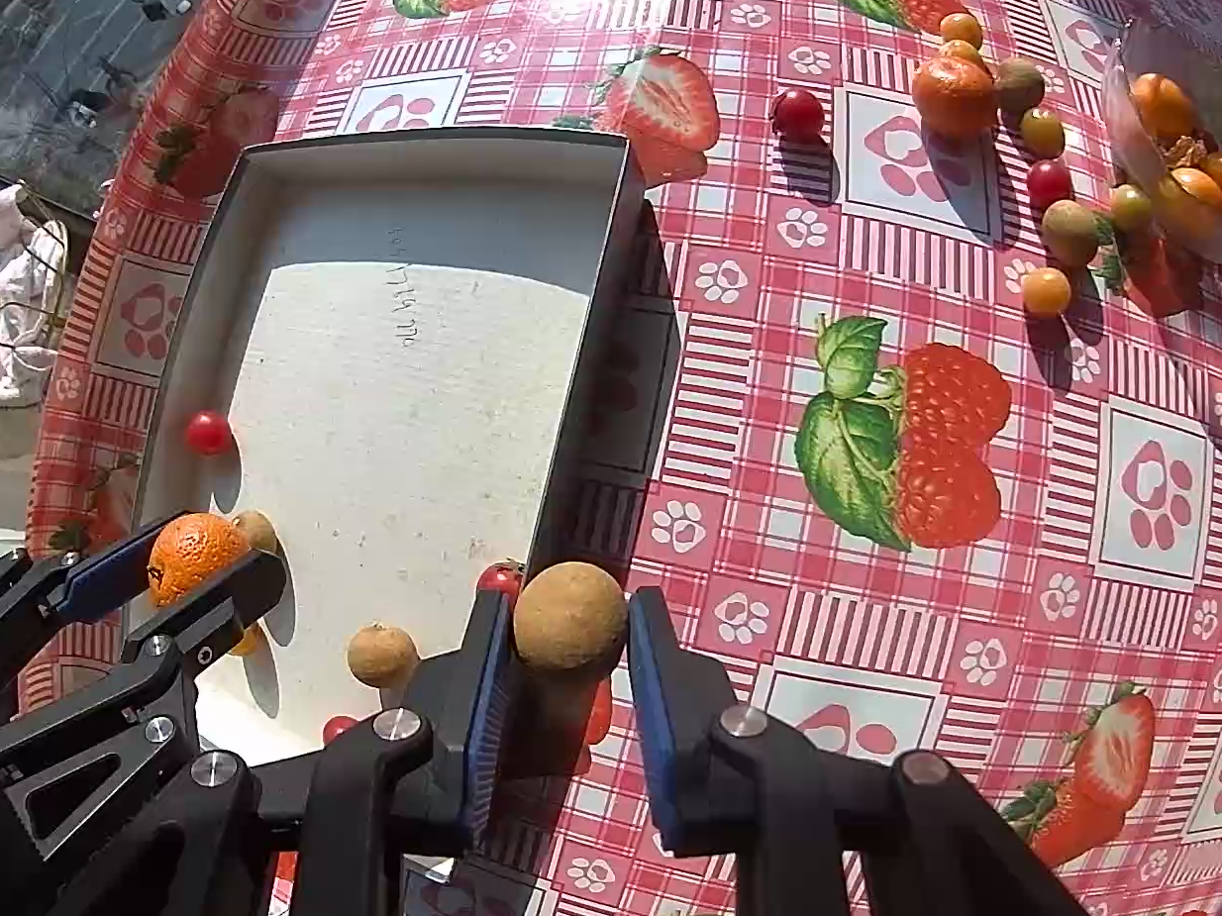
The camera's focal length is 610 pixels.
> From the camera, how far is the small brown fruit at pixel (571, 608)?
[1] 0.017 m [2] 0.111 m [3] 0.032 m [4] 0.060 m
2
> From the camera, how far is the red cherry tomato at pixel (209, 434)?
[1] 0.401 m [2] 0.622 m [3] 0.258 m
3
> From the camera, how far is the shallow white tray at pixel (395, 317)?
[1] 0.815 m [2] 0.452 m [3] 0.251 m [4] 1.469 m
3
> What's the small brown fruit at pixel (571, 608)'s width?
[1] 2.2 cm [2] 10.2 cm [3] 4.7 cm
1
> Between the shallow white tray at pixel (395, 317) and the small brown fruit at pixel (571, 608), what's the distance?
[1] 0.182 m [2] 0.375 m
1
